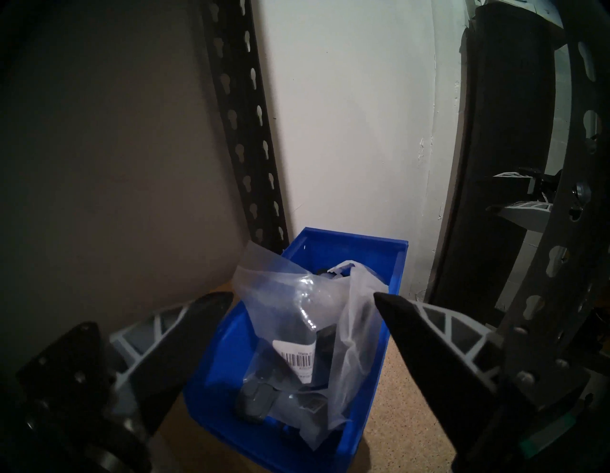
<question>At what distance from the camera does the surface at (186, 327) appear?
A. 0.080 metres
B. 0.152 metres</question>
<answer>A. 0.080 metres</answer>
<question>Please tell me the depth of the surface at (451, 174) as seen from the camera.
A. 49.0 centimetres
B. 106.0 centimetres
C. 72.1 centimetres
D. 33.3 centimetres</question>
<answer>C. 72.1 centimetres</answer>
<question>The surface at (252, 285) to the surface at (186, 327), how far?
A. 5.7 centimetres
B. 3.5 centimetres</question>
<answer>A. 5.7 centimetres</answer>
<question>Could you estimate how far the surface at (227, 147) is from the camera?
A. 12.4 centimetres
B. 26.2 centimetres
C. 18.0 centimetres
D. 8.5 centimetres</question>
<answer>B. 26.2 centimetres</answer>
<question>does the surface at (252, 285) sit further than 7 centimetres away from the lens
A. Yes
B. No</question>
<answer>A. Yes</answer>
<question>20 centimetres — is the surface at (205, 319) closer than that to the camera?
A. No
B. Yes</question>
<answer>B. Yes</answer>
